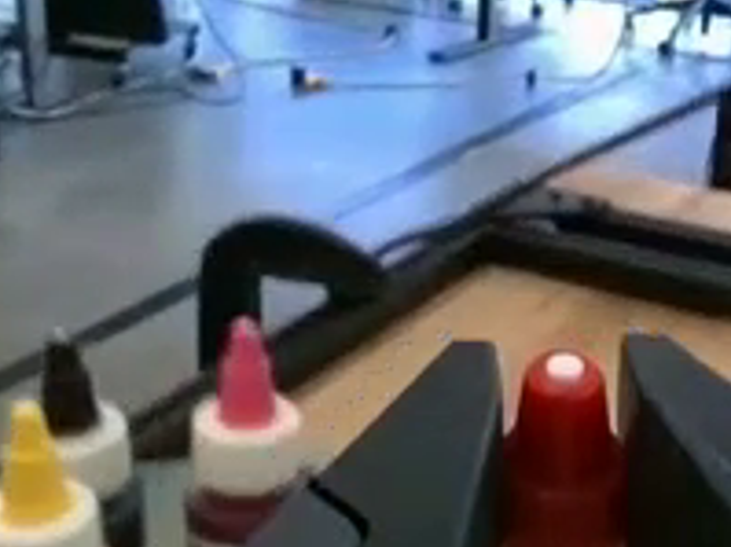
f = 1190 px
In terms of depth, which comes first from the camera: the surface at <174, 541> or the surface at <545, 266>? the surface at <174, 541>
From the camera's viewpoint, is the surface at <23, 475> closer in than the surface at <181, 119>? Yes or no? yes
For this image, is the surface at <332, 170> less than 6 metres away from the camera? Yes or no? yes
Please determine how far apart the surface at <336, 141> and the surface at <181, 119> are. 0.54 metres
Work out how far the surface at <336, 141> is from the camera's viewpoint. 3.56 metres
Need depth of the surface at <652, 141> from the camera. 3.52 metres
